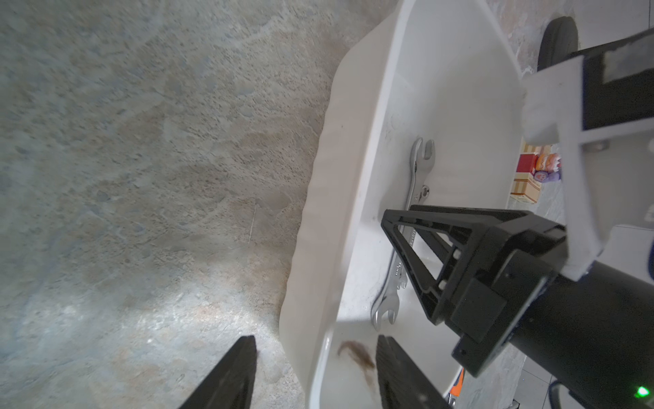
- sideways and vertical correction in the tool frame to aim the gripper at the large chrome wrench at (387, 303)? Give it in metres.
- It's 0.063 m to the right and 0.077 m down.
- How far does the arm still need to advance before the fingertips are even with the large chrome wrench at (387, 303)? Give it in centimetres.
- The large chrome wrench at (387, 303): 9.1 cm.
